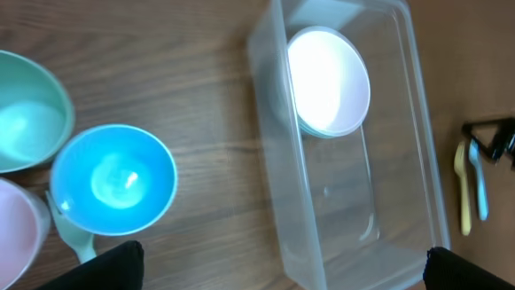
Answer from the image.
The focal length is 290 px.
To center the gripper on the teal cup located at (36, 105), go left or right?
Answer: Left.
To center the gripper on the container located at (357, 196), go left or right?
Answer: Right.
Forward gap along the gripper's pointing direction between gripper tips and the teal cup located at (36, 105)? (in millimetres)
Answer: 168mm.
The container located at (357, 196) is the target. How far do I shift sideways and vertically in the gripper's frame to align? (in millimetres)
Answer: Right by 103mm, then down by 161mm.
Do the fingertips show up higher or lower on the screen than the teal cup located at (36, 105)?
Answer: Lower.
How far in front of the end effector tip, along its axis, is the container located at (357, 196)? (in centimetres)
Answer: 26.7cm.
